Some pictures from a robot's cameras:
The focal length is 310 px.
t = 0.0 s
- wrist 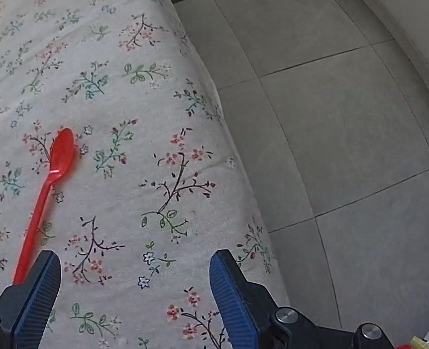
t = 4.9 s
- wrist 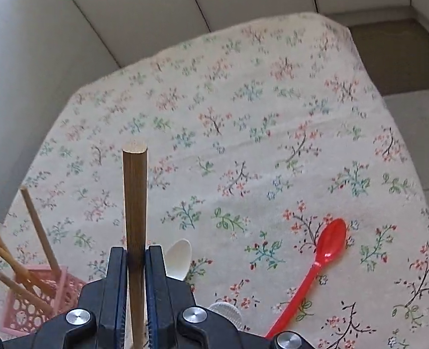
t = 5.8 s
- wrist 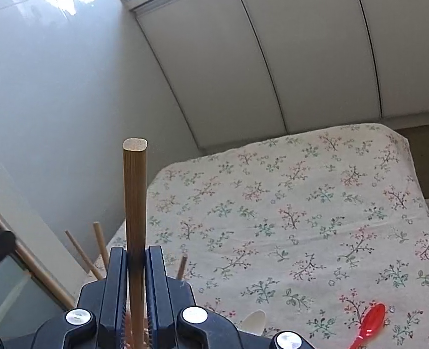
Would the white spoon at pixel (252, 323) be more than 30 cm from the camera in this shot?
Yes.

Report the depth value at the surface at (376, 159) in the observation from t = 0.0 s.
~53.3 cm.

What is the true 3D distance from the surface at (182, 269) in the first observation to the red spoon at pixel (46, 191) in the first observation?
~13.6 cm.

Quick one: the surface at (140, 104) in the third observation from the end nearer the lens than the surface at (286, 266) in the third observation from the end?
Yes.

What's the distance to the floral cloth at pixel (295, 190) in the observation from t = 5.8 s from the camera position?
~58.4 cm.

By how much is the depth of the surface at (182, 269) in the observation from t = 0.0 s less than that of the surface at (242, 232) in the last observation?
33.9 cm.

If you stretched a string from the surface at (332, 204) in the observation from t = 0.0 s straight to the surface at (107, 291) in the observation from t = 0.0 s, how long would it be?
~43.0 cm.

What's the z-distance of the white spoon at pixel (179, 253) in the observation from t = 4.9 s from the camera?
~32.2 cm.

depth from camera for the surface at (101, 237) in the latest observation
~33.7 cm.

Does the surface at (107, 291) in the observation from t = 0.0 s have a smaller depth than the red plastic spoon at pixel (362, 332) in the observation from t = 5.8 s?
Yes.

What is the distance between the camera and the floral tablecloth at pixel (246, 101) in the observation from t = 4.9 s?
~45.6 cm.

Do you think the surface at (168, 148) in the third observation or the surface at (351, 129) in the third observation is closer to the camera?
The surface at (351, 129) in the third observation.

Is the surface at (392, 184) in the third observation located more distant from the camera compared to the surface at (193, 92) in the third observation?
No.

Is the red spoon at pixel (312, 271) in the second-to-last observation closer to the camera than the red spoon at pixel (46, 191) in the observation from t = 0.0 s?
No.

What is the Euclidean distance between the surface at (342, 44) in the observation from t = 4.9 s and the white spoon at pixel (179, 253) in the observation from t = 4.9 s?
~43.1 cm.

